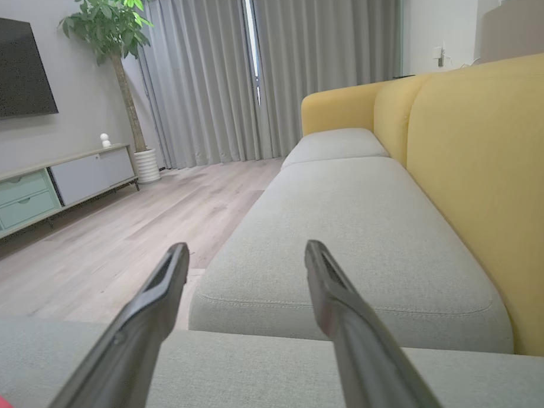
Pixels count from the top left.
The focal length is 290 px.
> camera to the yellow backrest near (514, 169) distance pls
(in cm) A rough figure will do. Spell it out.
fifty-one centimetres
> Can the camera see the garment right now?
no
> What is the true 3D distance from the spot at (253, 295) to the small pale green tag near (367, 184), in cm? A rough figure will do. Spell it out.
no small pale green tag in this image
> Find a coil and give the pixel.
not visible
